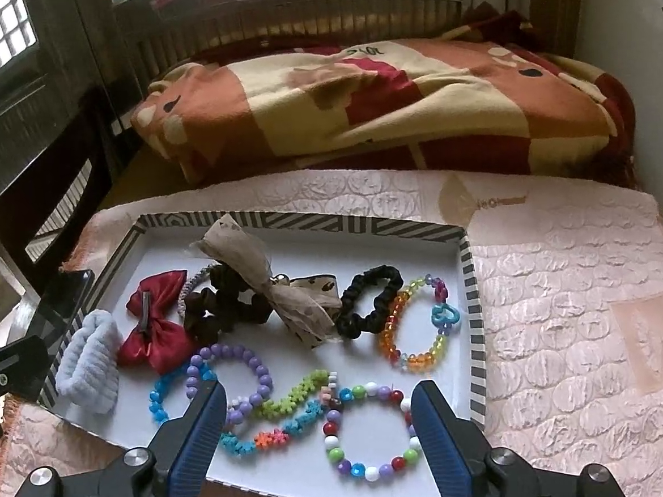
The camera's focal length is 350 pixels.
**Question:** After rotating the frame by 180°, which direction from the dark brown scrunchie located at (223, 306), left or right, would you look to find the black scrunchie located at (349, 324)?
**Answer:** left

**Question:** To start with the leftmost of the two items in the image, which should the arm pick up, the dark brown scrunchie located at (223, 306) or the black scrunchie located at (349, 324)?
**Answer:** the dark brown scrunchie

